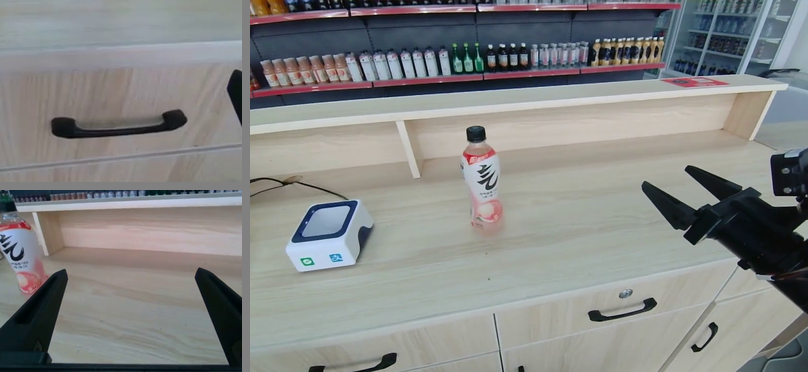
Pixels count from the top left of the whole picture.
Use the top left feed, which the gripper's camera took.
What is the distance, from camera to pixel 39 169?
1.023ft

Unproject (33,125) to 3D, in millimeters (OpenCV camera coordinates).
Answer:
(-73, 28, 266)

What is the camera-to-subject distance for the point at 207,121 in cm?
31.7

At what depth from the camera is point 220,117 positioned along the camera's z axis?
1.038 feet

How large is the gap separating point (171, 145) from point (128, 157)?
0.145ft

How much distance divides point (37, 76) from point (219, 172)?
0.265 m

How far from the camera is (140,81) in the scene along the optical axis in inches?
10.09

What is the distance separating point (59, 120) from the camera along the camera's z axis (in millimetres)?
265

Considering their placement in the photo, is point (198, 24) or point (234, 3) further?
point (234, 3)

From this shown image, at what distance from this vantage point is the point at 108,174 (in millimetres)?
346

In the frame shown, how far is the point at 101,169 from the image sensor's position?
336 millimetres

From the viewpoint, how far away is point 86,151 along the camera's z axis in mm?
305

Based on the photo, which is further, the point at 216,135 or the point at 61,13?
the point at 216,135

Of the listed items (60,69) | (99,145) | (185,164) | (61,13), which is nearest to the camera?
(60,69)

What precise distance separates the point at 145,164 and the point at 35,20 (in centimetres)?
18.7

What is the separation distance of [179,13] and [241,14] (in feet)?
0.187

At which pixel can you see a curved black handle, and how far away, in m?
(117, 132), 0.284 m

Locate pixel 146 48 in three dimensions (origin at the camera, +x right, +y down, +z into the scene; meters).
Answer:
(0.018, -0.032, 0.244)
